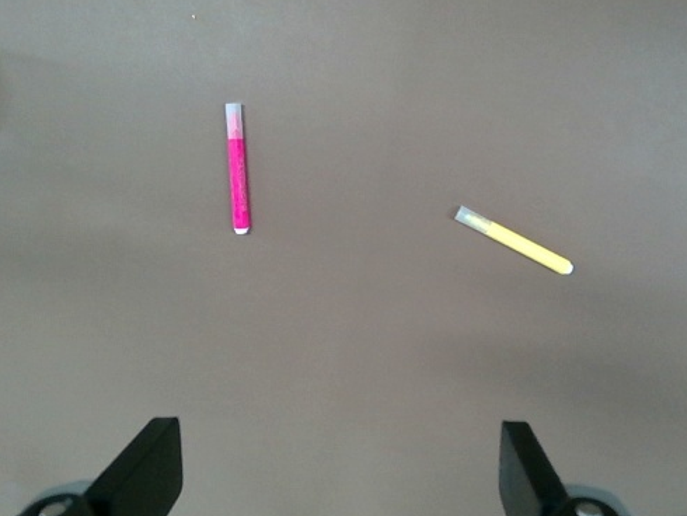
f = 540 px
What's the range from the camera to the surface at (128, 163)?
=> It's 576 millimetres away.
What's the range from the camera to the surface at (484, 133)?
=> It's 528 millimetres away.
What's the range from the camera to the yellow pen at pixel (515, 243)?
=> It's 544 millimetres away.
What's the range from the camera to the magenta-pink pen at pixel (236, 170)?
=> It's 557 millimetres away.
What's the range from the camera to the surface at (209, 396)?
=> It's 631 millimetres away.
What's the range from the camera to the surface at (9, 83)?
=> It's 570 millimetres away.
